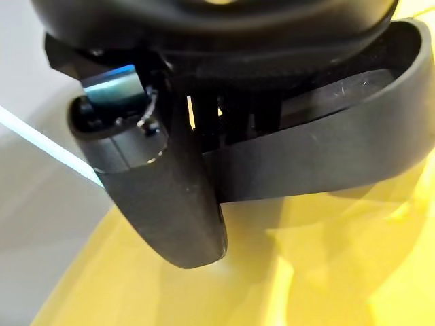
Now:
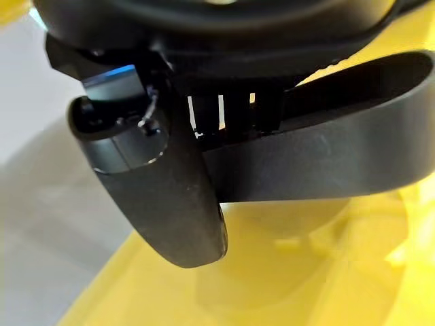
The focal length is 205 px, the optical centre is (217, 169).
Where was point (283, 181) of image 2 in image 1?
moved
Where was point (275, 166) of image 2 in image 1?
moved
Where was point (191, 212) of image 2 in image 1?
on the gripper
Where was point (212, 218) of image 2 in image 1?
on the gripper
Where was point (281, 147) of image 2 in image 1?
moved
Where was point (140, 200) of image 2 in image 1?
on the gripper
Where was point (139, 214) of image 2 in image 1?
on the gripper
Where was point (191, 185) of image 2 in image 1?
on the gripper
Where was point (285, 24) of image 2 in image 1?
on the gripper
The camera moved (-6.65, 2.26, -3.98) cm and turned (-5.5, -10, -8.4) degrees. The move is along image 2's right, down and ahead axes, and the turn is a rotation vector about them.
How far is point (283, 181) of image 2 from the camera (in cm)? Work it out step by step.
In image 1: it moved, so can't triangulate
Estimated depth ≈ 8.3 cm
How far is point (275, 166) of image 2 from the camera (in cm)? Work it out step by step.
In image 1: it moved, so can't triangulate
Estimated depth ≈ 8.2 cm
